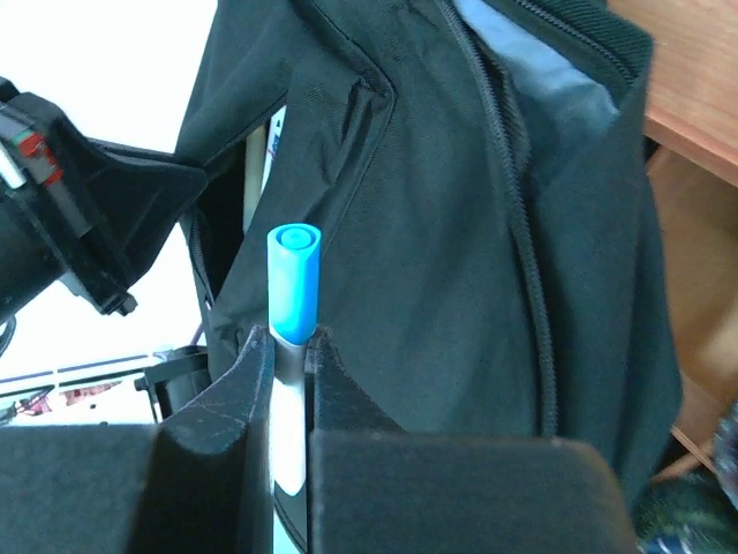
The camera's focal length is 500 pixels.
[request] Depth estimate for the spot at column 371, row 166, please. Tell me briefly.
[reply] Approximately 233 mm.
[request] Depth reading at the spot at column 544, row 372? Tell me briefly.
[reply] Close to 146 mm.
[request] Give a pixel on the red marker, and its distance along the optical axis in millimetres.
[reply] I don't see any red marker in this image.
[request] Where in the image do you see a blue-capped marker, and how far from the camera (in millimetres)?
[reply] column 293, row 272, 111 mm
